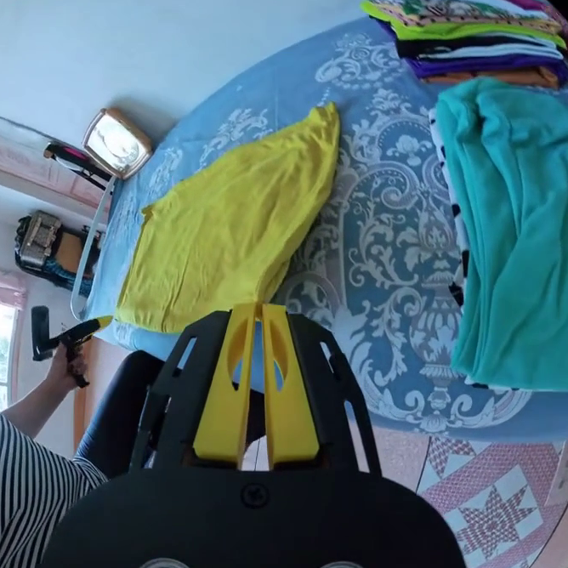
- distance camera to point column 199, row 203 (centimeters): 67.1
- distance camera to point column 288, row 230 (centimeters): 43.1
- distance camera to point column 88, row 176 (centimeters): 149.1
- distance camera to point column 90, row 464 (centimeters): 38.0
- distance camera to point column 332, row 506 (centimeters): 3.8
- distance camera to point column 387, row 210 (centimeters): 35.5
